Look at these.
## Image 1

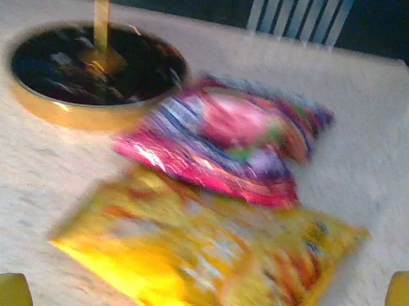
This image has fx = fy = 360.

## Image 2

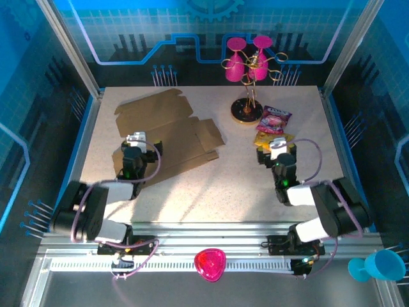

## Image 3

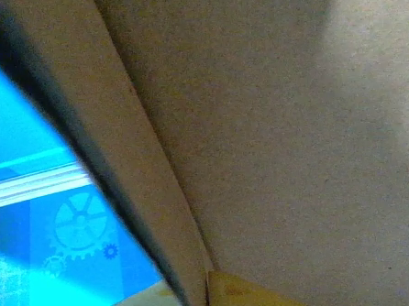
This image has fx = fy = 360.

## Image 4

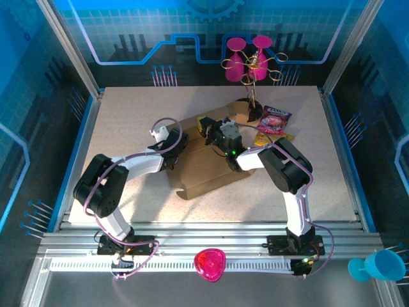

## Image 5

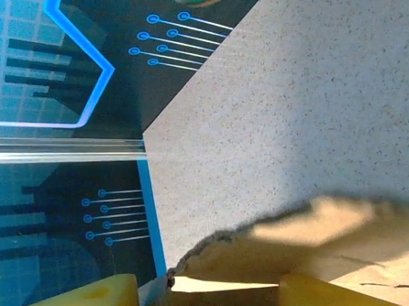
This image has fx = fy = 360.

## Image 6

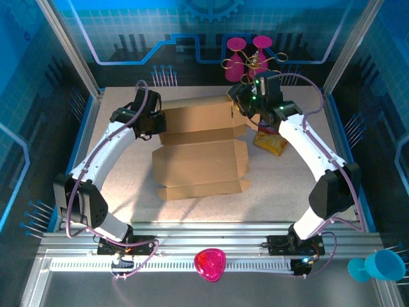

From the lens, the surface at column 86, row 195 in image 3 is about 74.6 centimeters away.
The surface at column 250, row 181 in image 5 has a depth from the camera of 51.4 centimeters.
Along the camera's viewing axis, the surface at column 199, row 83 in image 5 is 62.7 centimeters out.
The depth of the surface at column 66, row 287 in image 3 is 67.9 centimeters.
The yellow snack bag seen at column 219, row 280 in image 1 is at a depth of 17.1 centimeters.
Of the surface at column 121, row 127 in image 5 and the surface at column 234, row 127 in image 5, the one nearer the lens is the surface at column 234, row 127 in image 5.
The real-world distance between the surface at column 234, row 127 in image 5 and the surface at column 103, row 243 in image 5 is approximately 41.4 centimeters.
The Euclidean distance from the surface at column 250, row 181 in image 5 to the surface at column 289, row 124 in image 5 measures 10.6 centimeters.
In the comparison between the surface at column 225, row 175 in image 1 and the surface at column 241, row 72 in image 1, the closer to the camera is the surface at column 225, row 175 in image 1.
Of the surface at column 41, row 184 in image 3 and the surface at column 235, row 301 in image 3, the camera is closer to the surface at column 235, row 301 in image 3.
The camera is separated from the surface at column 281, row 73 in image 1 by 40.6 centimeters.
